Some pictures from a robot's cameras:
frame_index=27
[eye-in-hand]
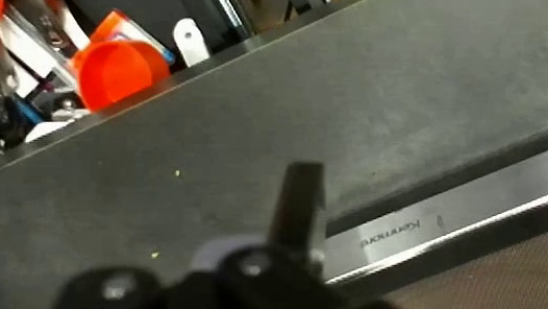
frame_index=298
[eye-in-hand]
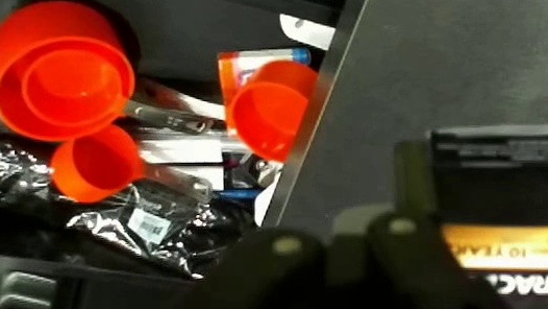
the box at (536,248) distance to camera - 0.153 meters
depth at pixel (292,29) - 0.557 meters
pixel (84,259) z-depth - 0.647 meters
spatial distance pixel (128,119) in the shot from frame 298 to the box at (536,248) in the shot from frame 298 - 0.499 meters
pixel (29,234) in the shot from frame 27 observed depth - 0.667 meters
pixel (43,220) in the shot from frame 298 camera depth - 0.655 meters
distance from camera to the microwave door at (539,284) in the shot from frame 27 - 0.454 meters
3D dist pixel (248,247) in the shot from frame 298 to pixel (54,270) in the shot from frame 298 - 0.552 meters
